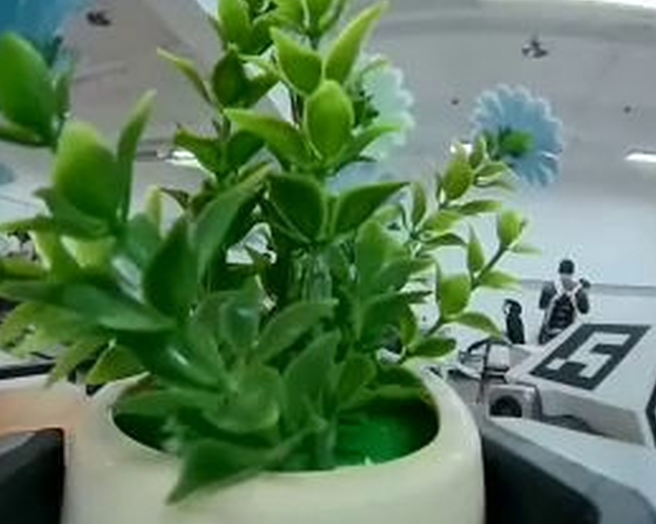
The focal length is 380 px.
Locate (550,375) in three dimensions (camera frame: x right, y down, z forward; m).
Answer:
(0.115, 0.059, 0.185)

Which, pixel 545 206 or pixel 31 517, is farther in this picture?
pixel 545 206

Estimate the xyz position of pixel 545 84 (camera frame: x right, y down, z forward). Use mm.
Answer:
(2265, -1768, 3508)

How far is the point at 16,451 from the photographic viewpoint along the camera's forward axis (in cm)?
6.6

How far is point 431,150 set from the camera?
490.1cm

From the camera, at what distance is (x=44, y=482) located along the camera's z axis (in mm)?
70

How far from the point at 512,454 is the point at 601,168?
240.31 inches

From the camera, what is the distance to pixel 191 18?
1.314 meters

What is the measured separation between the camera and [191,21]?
1.329m

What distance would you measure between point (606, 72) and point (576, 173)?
1866 millimetres

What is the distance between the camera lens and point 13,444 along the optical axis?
0.226 ft

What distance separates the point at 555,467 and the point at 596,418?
0.104 metres

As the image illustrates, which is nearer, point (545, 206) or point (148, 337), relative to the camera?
point (148, 337)

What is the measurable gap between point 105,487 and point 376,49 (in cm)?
375.0

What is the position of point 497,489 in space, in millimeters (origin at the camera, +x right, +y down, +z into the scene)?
(42, 55, 84)

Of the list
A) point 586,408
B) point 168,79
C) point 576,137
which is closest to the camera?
point 586,408

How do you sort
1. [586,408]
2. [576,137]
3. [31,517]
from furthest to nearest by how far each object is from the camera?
[576,137] > [586,408] > [31,517]

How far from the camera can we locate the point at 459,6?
2.712 m

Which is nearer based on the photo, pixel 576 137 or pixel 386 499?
pixel 386 499

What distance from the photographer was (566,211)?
4803mm

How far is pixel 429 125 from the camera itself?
4471 millimetres

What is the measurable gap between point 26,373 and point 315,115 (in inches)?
41.19

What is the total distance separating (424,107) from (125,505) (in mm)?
4637
